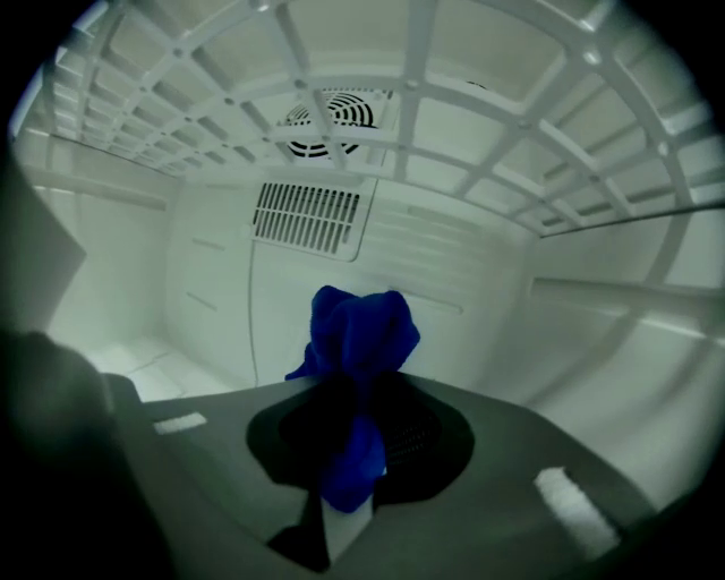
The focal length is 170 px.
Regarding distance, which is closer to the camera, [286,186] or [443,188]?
[443,188]

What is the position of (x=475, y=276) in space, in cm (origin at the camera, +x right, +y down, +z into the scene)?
(7.8, -0.7, 11.0)

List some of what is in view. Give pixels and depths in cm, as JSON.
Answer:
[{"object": "bunched blue cloth", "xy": [360, 341], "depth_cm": 9.6}, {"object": "vented back wall", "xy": [307, 216], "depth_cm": 12.3}]

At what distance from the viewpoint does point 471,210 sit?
0.106 meters

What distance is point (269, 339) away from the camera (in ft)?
0.434

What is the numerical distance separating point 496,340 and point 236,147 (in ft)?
0.743

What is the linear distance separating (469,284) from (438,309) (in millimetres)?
29

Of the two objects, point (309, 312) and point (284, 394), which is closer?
point (284, 394)

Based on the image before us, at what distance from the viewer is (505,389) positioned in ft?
0.357

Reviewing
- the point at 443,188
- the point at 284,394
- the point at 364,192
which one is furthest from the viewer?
the point at 364,192

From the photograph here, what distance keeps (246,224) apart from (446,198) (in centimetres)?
16.5

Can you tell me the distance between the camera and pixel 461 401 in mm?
61

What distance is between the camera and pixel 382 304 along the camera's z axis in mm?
98

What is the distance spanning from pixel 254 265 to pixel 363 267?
93mm

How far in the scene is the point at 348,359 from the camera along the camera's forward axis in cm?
9.7

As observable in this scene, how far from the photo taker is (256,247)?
0.422 ft

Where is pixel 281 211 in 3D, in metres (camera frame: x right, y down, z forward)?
(-0.069, -0.061, 0.125)

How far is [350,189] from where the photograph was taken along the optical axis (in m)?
0.118
